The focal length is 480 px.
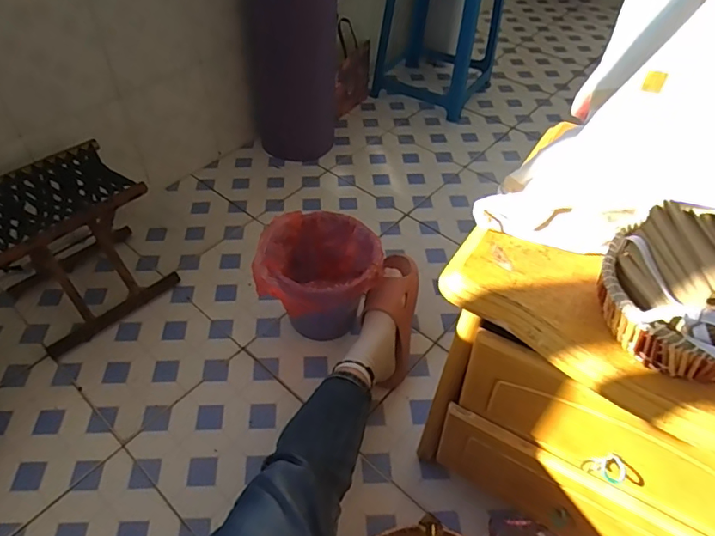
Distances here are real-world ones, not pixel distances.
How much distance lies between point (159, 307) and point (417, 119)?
114.2 cm

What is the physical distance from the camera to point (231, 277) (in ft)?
3.997

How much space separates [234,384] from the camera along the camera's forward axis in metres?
1.018

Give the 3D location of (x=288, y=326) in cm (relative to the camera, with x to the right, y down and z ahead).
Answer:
(-16.4, 13.8, 112.7)

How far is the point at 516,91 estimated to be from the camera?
196.7 centimetres

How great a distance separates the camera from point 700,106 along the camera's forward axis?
51.9 centimetres

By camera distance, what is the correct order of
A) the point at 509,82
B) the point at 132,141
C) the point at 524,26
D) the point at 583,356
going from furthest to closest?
the point at 524,26
the point at 509,82
the point at 132,141
the point at 583,356

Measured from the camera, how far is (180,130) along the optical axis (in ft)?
4.646

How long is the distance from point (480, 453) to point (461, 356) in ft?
0.610

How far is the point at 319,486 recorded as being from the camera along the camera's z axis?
0.624 m

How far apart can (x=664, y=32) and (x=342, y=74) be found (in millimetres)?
1259

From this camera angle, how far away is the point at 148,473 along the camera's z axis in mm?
881

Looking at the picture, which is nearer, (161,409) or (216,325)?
(161,409)

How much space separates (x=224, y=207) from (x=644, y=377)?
1.172m

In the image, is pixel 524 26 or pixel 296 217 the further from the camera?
pixel 524 26

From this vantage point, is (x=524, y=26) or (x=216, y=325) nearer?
(x=216, y=325)

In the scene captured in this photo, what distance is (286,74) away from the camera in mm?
1456

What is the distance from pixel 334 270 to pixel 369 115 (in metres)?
0.878

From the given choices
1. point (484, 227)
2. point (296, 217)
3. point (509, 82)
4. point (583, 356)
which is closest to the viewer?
point (583, 356)

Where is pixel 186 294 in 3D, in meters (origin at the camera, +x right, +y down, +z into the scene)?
(-0.429, 0.065, 1.179)

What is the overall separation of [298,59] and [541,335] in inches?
47.43

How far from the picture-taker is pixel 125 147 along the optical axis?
4.237ft

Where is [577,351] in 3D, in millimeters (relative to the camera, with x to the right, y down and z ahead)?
(217, 83, 501)
